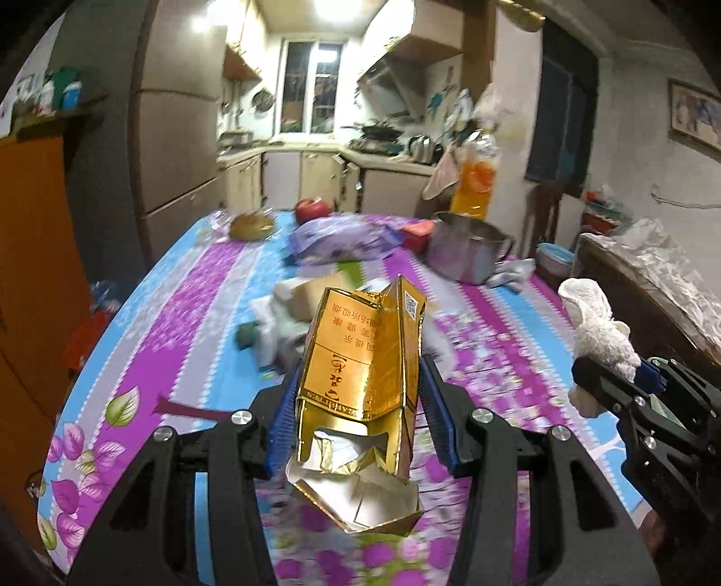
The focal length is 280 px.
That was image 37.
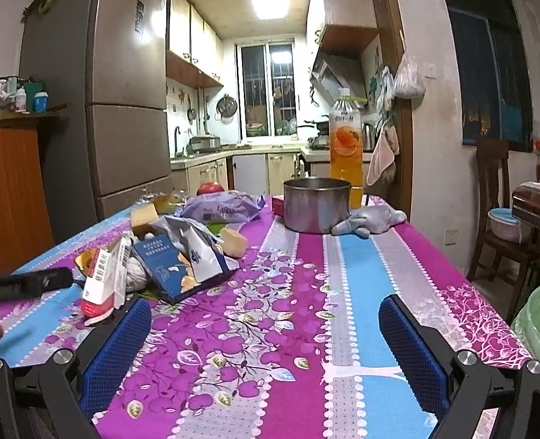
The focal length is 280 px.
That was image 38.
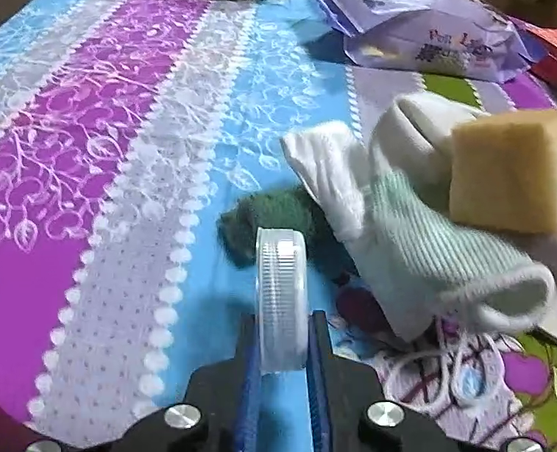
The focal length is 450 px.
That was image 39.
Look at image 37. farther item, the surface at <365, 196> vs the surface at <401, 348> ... the surface at <365, 196>
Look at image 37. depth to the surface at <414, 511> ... 6.9 cm
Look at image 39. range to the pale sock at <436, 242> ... 12.9 cm
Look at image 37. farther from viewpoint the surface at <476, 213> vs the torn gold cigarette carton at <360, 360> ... the surface at <476, 213>
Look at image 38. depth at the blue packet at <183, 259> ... 36.2 cm
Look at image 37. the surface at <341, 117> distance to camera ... 285.9 cm
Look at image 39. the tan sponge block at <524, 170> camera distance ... 11.3 cm
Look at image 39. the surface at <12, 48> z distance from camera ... 26.8 cm
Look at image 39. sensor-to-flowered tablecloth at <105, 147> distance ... 20.6 cm
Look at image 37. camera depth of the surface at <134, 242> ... 57.6 cm
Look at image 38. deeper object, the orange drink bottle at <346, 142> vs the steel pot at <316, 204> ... the orange drink bottle
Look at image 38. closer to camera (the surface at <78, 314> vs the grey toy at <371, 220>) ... the surface at <78, 314>
